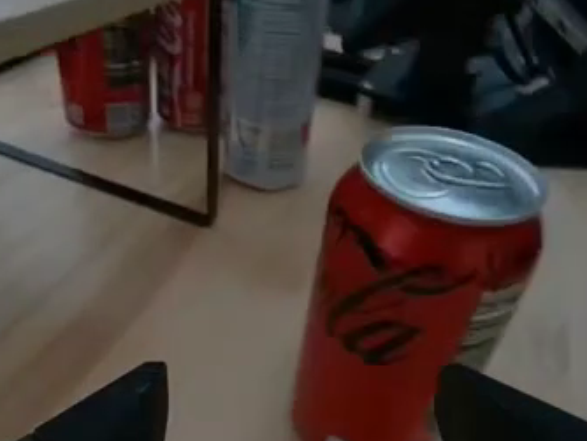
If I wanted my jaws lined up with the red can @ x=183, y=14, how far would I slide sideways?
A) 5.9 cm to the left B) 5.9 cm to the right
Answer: A
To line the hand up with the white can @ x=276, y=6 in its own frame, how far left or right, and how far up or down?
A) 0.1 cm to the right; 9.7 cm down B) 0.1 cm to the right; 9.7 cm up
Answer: B
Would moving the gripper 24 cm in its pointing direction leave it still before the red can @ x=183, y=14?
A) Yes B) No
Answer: A
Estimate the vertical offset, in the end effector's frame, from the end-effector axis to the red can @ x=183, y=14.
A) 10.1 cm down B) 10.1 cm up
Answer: B
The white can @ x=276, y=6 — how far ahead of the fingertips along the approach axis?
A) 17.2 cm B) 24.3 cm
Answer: B
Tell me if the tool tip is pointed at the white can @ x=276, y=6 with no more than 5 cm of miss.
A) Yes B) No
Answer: B
